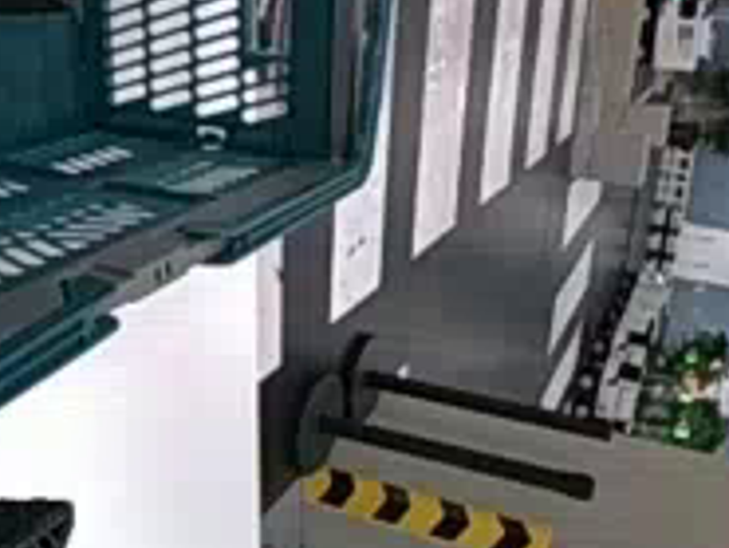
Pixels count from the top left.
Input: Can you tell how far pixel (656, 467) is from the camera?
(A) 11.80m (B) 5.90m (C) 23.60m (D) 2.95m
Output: (D) 2.95m
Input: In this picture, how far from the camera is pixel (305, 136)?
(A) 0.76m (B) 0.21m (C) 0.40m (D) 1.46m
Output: (C) 0.40m
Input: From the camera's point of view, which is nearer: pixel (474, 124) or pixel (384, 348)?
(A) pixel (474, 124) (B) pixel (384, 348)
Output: (B) pixel (384, 348)
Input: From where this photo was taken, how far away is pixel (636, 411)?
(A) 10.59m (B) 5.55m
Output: (A) 10.59m
